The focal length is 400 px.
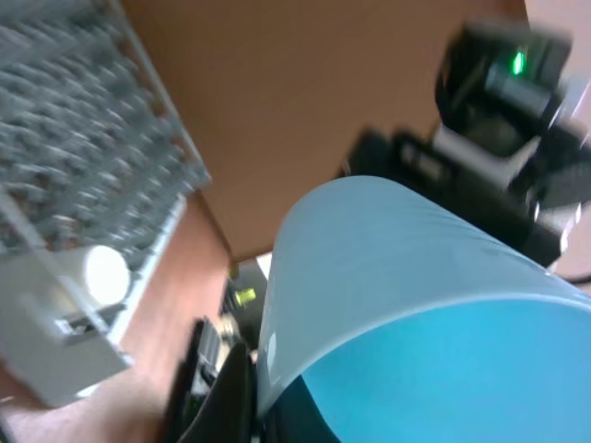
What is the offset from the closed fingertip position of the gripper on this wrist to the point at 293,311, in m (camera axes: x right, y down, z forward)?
(0.008, -0.015, -0.011)

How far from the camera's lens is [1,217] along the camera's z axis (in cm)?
29.1

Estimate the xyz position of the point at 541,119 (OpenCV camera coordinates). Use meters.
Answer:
(0.124, -0.052, 0.213)

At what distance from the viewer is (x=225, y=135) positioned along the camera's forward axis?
2.805 feet

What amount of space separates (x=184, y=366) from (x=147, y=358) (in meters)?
0.100

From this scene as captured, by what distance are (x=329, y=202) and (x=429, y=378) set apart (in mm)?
66

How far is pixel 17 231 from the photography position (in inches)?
11.41

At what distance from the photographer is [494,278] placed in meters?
0.074

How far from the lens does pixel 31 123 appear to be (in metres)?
0.462

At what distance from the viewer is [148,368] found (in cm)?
54.5

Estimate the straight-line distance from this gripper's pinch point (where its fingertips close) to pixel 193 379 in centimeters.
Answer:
57.4

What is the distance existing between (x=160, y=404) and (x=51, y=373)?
0.228 m

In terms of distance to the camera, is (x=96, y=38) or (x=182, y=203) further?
(x=182, y=203)

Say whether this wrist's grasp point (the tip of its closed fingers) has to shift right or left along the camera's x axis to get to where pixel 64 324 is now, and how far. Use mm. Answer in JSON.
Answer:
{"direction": "left", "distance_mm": 198}

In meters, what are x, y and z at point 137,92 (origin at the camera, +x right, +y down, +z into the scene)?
(-0.283, -0.230, 0.692)

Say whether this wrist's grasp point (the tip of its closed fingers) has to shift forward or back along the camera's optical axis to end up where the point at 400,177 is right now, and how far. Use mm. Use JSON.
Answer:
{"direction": "forward", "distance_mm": 169}

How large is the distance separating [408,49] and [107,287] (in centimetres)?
68.2

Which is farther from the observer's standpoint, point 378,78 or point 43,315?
point 378,78

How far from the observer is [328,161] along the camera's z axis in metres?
0.884

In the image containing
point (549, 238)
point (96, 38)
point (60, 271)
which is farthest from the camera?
point (96, 38)

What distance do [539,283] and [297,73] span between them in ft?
2.539

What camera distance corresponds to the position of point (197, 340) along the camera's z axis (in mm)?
707

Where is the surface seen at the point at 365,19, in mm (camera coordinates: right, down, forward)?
(125, -371, 741)

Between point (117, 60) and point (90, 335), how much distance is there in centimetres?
51.8

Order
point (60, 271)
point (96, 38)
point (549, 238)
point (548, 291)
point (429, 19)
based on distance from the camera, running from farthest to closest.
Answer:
point (429, 19) → point (96, 38) → point (60, 271) → point (549, 238) → point (548, 291)

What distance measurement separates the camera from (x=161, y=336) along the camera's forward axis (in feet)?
1.987

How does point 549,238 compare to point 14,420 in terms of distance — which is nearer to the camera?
point 549,238
